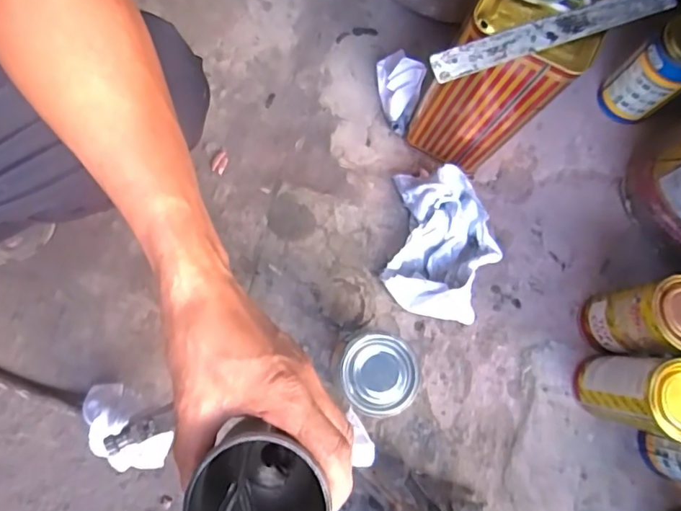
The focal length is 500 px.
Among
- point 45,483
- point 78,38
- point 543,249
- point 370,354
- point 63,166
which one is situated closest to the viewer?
point 78,38

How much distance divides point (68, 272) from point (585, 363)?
623 mm

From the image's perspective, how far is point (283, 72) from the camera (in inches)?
25.50

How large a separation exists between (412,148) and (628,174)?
28.3cm

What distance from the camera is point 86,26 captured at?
27.4 centimetres

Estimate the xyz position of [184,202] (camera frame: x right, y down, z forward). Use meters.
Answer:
(-0.096, -0.032, 0.301)

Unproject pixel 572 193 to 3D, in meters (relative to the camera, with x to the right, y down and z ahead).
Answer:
(0.302, -0.082, 0.672)

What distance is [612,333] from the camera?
0.577 m

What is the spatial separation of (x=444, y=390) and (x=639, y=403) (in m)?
0.190

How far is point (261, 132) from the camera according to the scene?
0.635 m

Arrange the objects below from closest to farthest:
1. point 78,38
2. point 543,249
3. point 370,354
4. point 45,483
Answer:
1. point 78,38
2. point 370,354
3. point 45,483
4. point 543,249

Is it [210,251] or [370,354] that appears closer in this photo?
[210,251]

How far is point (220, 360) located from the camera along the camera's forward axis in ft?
0.955

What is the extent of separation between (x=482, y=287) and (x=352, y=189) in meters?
0.200

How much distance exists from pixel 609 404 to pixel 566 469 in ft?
0.323

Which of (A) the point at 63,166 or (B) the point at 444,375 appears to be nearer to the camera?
(A) the point at 63,166

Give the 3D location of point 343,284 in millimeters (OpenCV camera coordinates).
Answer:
(2, 33, 600)

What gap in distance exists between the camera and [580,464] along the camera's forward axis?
59.9cm

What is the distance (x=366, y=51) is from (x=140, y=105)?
42.9 centimetres

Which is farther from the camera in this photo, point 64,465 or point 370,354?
point 64,465

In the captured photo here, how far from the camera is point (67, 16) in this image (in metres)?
0.269

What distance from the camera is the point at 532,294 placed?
2.083 ft

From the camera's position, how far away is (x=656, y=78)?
0.608 m
